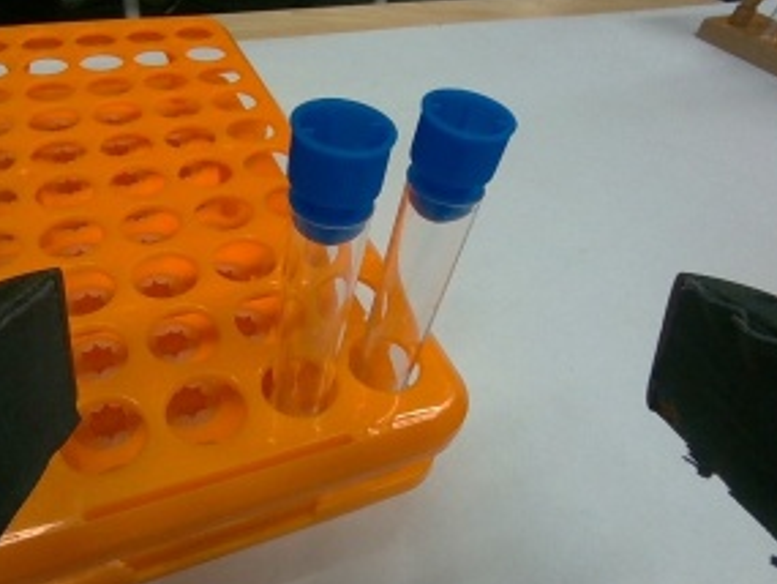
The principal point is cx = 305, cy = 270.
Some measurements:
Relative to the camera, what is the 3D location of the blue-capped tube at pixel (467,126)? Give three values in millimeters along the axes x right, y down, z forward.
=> (28, -25, 103)
